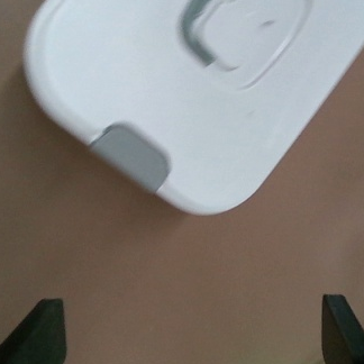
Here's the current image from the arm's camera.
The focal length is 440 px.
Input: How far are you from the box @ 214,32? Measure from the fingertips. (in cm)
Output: 24.3 cm in a straight line.
